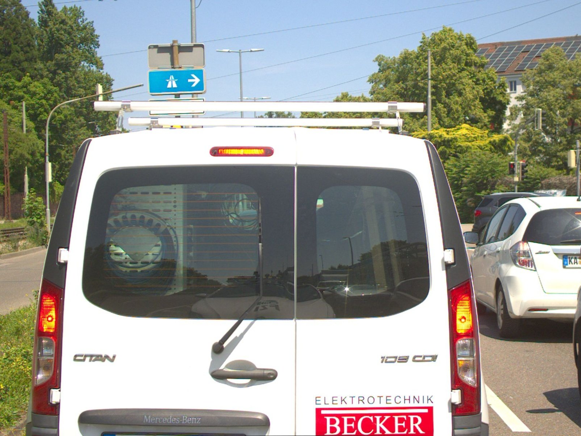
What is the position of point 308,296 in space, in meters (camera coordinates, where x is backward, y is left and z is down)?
(-4.40, -0.06, 0.28)

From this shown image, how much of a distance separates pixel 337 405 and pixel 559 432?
4.15 m

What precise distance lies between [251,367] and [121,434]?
0.52 meters

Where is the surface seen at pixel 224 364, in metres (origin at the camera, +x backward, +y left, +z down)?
(-4.43, 0.23, 0.52)

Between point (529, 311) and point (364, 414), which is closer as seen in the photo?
point (364, 414)

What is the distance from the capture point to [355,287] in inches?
174

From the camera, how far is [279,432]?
439cm

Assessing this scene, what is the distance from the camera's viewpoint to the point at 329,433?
14.3 feet

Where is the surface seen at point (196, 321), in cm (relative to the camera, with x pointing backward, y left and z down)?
(-437, 33, 36)

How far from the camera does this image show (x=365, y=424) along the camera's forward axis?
439cm

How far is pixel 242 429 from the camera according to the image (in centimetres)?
439

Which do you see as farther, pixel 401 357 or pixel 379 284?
pixel 379 284

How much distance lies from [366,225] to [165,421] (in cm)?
117

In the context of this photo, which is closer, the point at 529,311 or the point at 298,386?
the point at 298,386

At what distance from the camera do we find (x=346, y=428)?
14.5 feet

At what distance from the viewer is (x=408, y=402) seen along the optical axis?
4.39 metres

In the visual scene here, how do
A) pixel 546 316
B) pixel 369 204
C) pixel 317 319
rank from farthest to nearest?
pixel 546 316
pixel 369 204
pixel 317 319

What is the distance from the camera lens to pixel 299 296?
4.37 m

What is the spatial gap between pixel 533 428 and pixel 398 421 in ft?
13.4

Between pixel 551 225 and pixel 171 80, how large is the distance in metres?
13.8

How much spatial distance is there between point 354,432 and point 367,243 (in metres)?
1.01

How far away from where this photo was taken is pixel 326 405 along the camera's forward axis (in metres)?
4.41

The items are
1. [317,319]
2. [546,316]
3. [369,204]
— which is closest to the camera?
[317,319]
